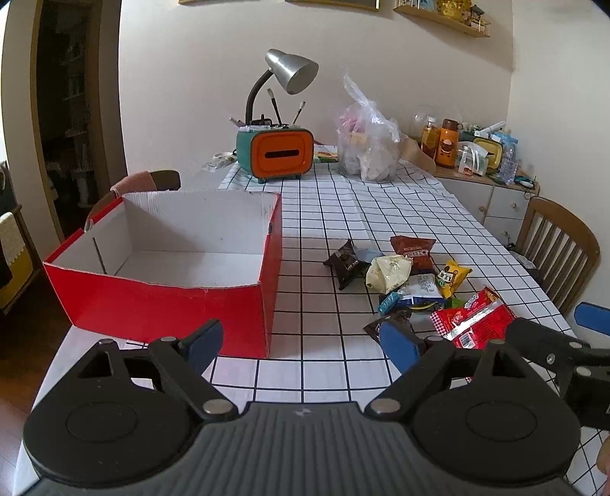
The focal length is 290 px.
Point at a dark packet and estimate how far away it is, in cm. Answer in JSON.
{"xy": [344, 260], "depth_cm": 41.3}
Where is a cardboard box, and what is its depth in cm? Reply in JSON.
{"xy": [162, 262], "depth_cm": 43.5}
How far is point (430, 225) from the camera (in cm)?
59.6
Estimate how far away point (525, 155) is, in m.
0.985
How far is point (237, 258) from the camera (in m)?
0.454
